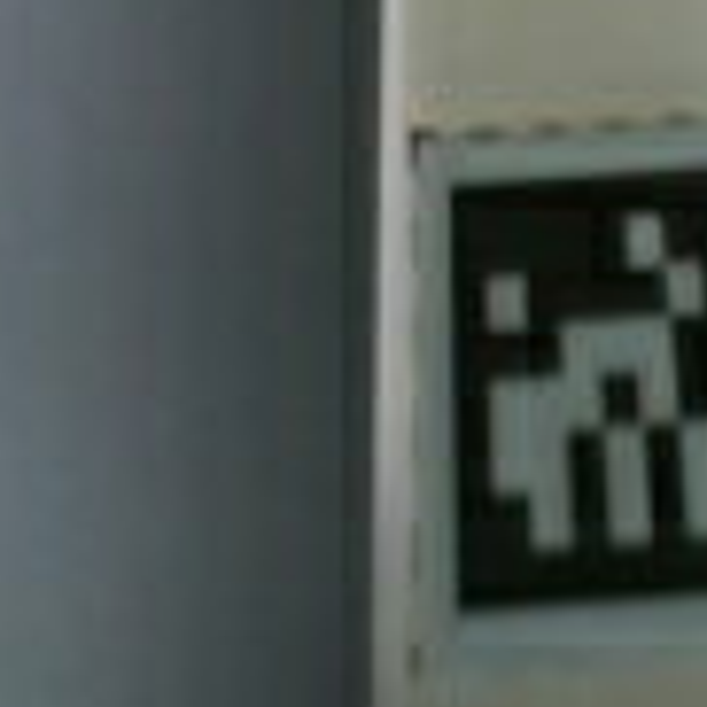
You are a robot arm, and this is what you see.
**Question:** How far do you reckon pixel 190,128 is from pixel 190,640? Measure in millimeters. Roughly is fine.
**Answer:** 119 mm.

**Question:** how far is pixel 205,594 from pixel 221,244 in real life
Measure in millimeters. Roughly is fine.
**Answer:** 84 mm.

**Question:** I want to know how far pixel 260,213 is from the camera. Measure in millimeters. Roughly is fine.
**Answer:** 286 mm.

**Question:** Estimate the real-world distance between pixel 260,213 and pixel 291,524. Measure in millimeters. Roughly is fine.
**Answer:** 68 mm.

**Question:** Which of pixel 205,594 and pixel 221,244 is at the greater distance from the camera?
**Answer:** Pixel 205,594.

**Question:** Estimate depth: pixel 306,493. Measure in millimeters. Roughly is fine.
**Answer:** 332 mm.

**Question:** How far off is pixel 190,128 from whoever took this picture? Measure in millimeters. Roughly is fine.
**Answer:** 277 mm.

